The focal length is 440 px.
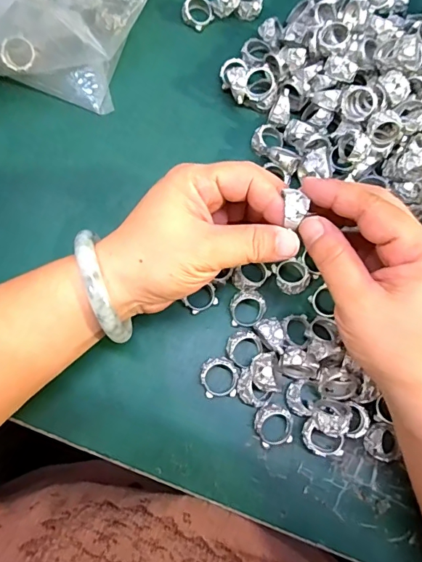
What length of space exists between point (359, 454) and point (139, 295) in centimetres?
17.7

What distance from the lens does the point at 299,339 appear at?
30.1cm

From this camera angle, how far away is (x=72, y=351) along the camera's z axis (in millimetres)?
248

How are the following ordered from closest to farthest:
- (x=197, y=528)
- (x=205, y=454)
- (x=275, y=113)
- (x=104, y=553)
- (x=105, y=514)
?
1. (x=104, y=553)
2. (x=105, y=514)
3. (x=197, y=528)
4. (x=205, y=454)
5. (x=275, y=113)

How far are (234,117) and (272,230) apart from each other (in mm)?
150

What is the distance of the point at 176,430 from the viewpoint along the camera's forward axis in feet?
0.931

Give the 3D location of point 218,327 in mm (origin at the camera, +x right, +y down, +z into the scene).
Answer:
(5, 32, 300)

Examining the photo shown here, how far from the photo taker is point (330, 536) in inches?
10.83

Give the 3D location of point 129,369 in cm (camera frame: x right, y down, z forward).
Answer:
(-5.5, 5.9, 29.5)

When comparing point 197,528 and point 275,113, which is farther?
point 275,113

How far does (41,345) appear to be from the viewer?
0.232 metres

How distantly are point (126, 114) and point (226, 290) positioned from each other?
16.3cm

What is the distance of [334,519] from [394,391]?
0.110 metres

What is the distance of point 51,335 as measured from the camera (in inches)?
9.14

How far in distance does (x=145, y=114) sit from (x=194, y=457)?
0.836 ft

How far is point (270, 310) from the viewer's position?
306mm

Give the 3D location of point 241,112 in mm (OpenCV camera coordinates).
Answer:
(24, -134, 341)

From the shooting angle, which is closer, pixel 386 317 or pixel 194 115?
pixel 386 317

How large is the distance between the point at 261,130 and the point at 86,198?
0.140 m

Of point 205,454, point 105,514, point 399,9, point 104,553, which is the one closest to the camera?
point 104,553

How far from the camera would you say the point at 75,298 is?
231 mm

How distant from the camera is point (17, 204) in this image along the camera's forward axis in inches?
12.48
